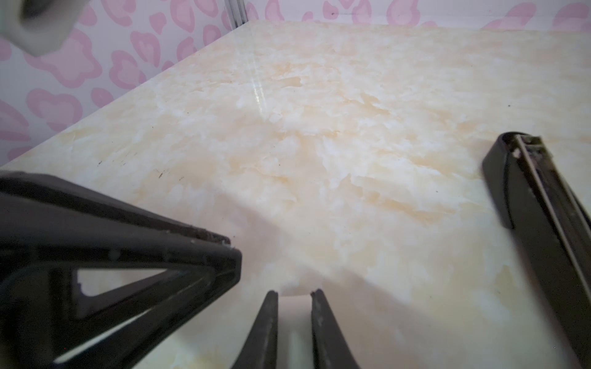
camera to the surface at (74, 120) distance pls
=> 37.4 centimeters
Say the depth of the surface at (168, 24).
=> 44.5 centimeters
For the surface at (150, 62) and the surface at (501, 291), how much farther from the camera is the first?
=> 32.5 centimeters
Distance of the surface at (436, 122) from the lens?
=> 20.5 centimeters
